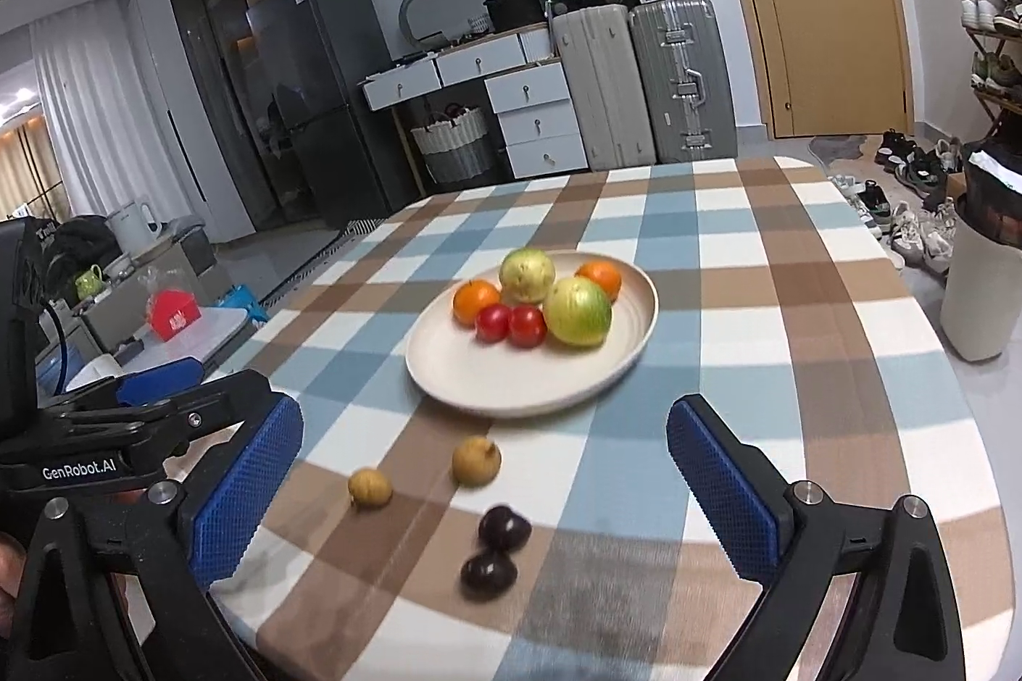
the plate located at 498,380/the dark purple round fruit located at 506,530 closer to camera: the dark purple round fruit
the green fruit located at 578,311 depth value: 301 mm
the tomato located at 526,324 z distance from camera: 332 mm
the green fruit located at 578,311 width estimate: 50 mm
